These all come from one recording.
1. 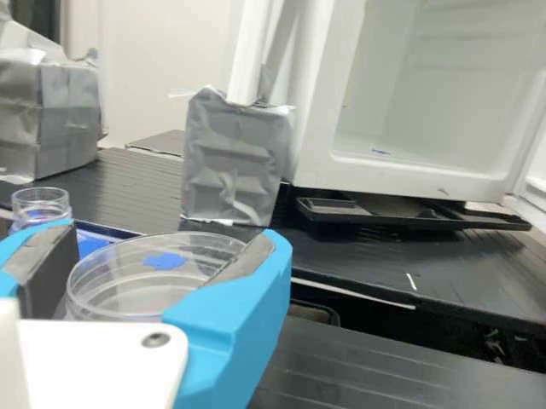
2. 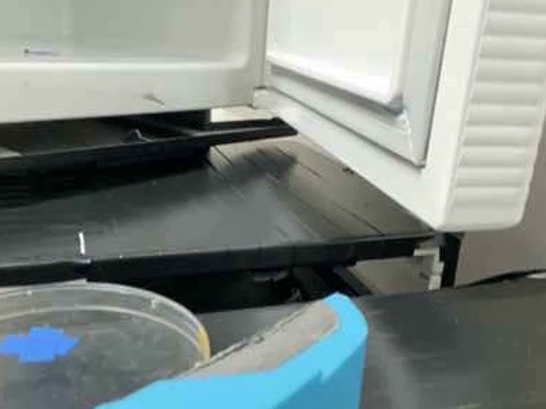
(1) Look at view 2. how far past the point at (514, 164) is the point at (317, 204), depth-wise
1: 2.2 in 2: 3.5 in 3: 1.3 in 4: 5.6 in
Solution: 4
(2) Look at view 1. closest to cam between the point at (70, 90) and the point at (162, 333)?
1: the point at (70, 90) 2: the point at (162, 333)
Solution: 2
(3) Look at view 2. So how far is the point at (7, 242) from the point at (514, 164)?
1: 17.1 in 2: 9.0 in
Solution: 2
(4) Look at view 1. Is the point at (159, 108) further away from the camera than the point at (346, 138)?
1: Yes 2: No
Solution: 1
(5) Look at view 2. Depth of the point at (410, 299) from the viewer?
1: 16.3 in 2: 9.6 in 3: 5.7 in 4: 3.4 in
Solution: 2
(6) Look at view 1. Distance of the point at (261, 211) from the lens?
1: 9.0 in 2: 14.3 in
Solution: 2
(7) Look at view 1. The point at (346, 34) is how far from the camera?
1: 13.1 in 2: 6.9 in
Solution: 1
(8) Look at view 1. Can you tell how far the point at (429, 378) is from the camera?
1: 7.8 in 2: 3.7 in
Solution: 1
